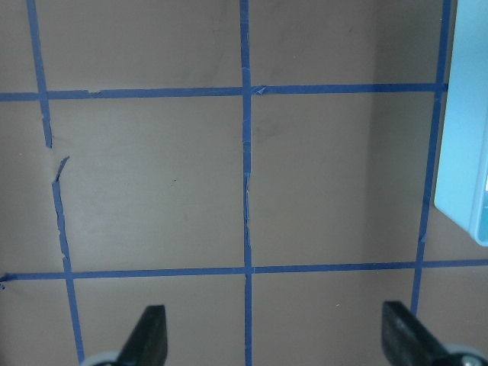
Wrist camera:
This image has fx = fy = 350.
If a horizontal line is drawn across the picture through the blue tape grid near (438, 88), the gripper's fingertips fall below it.
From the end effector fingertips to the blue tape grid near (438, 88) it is 397 mm.
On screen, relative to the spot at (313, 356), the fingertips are higher.
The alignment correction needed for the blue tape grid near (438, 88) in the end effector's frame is 224 mm to the right and 143 mm up.
